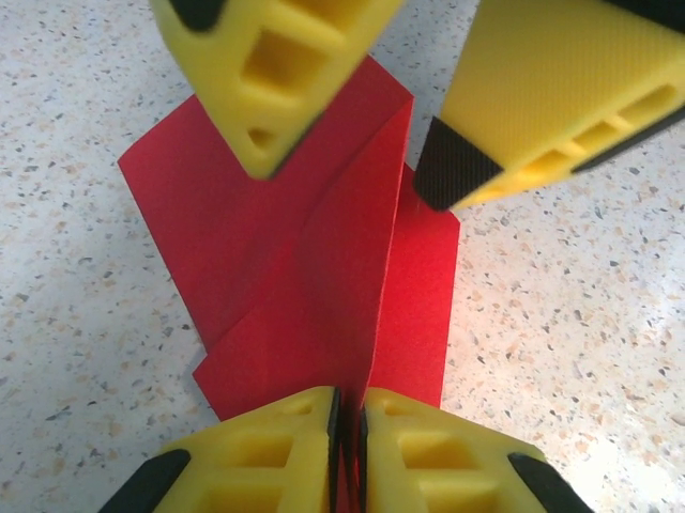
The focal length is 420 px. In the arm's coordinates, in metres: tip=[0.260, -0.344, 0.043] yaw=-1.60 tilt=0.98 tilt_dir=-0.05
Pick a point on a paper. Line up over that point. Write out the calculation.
Paper: at (311, 268)
Spot straight below the gripper: (348, 408)
Gap right in the image: about -0.011 m
Gap up in the image: about 0.045 m
Image right, in the arm's axes = (cos(yaw), sin(yaw)) = (cos(-1.60), sin(-1.60)) = (-0.029, -1.000)
Image up, in the arm's axes = (-sin(yaw), cos(yaw)) = (1.000, -0.029)
Move = gap right * image right + gap up * image up = -0.011 * (-0.029, -1.000) + 0.045 * (1.000, -0.029) = (0.045, 0.010) m
Target = tip + move = (0.260, -0.344) + (0.045, 0.010) = (0.305, -0.334) m
Length of the move = sqrt(0.045^2 + 0.010^2) = 0.046 m
Lined up to begin with (within 0.02 m)? 0.046 >= 0.02, so no
